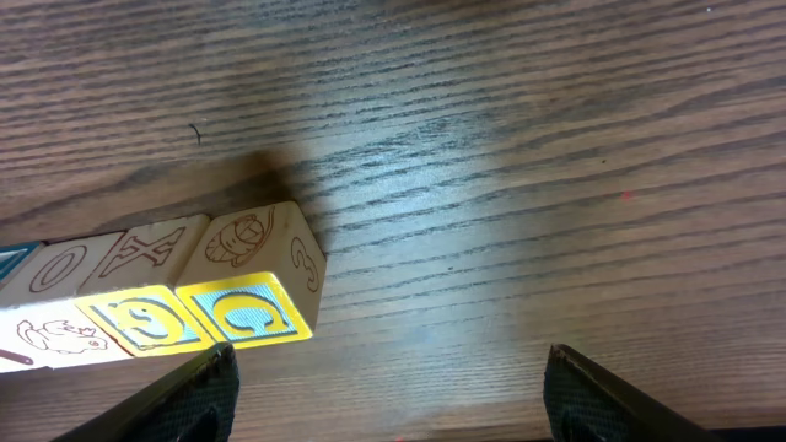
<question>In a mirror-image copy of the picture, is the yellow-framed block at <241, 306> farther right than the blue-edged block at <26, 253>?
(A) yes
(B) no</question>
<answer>B</answer>
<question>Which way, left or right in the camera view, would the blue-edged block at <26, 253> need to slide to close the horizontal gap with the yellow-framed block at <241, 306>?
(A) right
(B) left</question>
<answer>A</answer>
